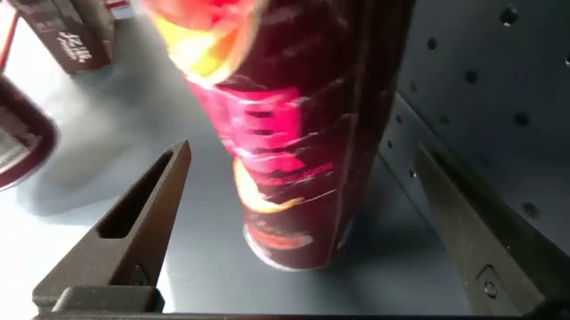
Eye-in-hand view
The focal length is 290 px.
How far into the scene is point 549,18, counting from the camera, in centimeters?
Roughly 8 centimeters.

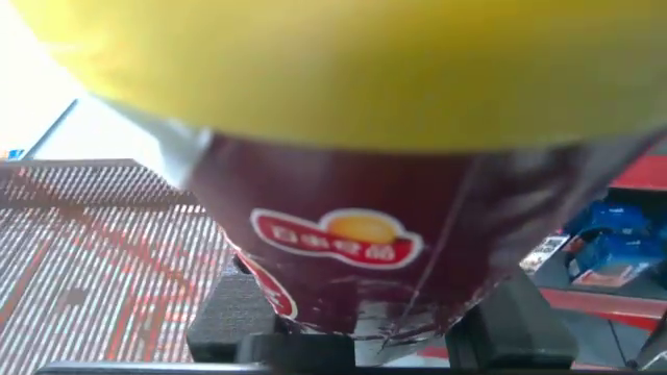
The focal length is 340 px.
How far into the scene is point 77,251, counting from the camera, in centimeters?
Roughly 46 centimeters.

